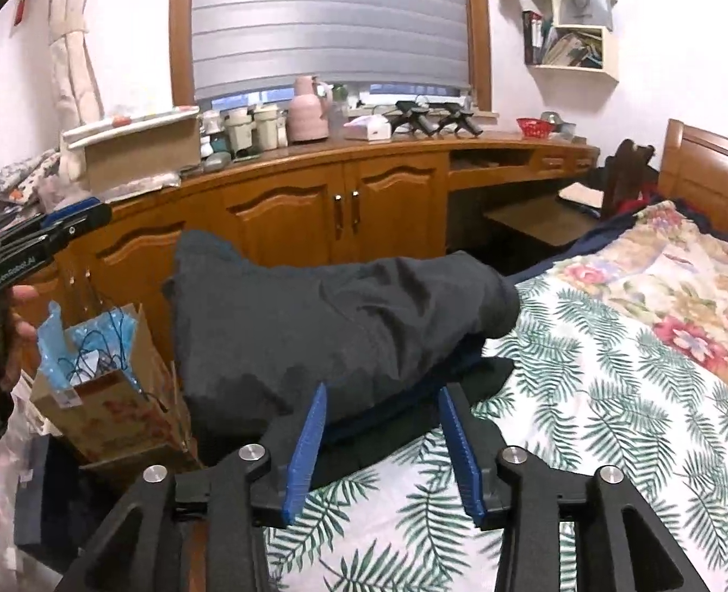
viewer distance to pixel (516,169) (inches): 48.7
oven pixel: Can't see any oven.
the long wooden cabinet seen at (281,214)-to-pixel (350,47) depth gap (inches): 11.6
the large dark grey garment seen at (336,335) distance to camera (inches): 12.1
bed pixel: (608,406)
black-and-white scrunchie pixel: No black-and-white scrunchie visible.
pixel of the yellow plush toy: Not in this picture.
